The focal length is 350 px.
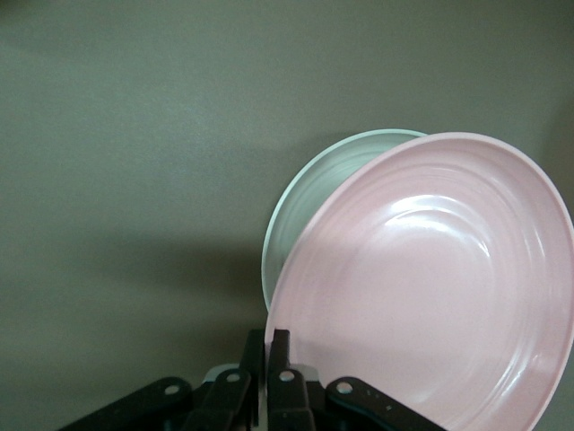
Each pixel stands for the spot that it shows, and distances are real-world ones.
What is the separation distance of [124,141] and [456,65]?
0.856 ft

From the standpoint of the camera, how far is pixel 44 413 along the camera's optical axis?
23.9 centimetres

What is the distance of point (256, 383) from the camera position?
12.9cm

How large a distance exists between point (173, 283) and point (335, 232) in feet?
0.486

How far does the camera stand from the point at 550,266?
0.175 metres

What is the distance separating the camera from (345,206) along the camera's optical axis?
5.85 inches

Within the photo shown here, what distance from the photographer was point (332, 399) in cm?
10.6

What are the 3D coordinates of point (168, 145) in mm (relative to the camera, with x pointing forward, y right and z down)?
(242, -85, -52)

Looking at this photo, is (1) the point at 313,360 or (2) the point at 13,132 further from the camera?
(2) the point at 13,132

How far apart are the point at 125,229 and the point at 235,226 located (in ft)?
0.249

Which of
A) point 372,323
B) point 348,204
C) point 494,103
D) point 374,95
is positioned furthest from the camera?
point 494,103

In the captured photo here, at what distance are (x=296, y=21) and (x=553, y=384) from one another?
27.6cm

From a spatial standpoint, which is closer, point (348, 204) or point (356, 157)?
point (348, 204)

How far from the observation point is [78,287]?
0.237m

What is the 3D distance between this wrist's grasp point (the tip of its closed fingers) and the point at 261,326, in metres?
0.103

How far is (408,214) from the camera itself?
0.161 metres

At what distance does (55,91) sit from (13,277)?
4.96 inches

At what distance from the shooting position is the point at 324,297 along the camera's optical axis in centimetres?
16.0

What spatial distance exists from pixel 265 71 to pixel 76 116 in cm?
13.2

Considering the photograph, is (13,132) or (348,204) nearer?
(348,204)

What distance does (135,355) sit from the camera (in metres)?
0.248

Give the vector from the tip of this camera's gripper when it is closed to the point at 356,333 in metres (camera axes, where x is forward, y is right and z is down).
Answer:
(0.005, 0.043, -0.006)

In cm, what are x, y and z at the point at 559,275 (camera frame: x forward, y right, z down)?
(17.5, 13.7, 2.8)

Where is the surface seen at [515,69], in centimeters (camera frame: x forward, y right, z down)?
(29.0, 19.0, -12.6)

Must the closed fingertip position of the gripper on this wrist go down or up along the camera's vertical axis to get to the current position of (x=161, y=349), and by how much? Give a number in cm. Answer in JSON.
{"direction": "down", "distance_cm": 3.2}

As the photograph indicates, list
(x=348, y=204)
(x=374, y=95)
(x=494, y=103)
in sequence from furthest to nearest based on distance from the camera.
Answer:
(x=494, y=103), (x=374, y=95), (x=348, y=204)

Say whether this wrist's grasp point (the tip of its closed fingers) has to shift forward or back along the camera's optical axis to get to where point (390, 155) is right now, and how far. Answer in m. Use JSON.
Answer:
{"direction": "back", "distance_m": 0.029}
